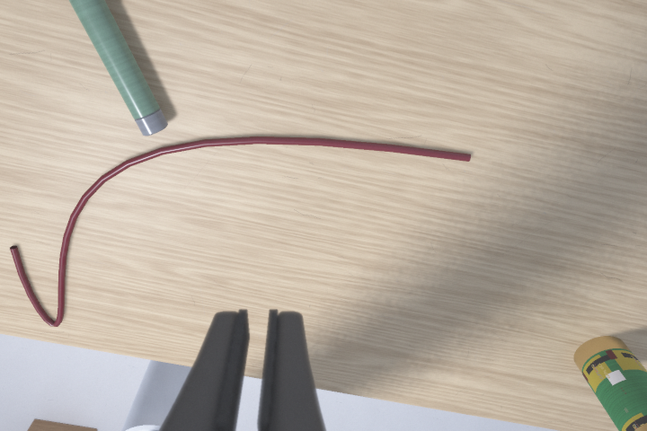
**Is the marker less than 600 mm from the gripper's fingertips? True or false?**
true

**I need to line up with the bottle. How far sideways? In mm, please.**
271 mm right

**From the end effector's own viewpoint, up or down to point at the bottle?**
down

